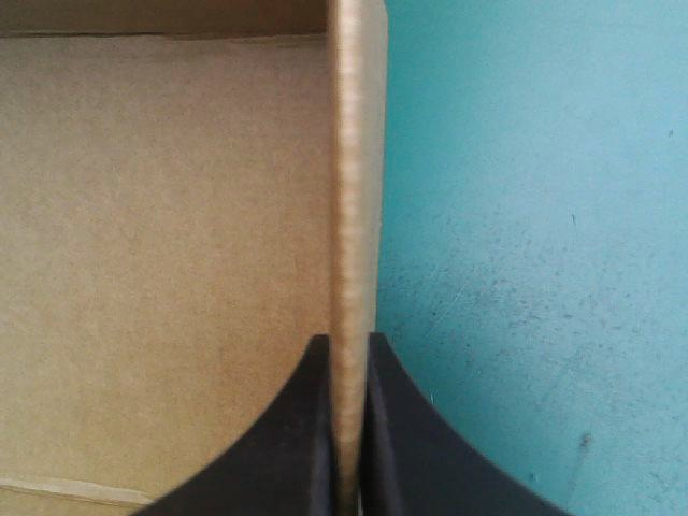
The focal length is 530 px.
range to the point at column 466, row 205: 399 mm.
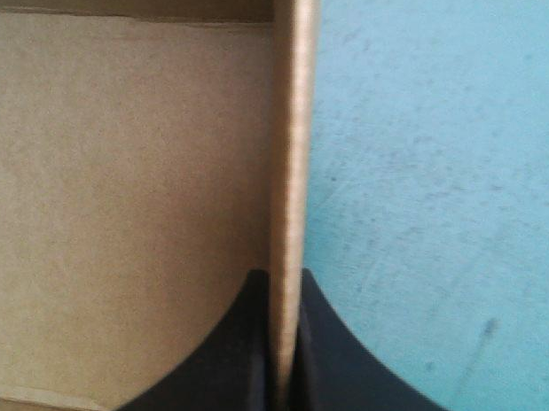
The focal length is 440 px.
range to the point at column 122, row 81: 168 mm.
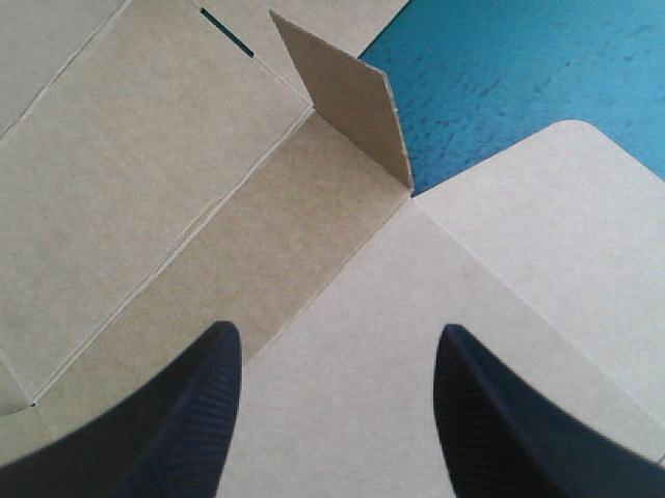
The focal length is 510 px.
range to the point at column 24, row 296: 367 mm.
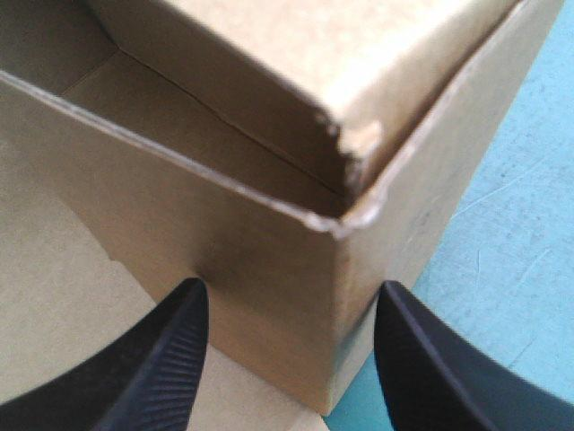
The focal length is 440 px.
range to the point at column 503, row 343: 224 mm.
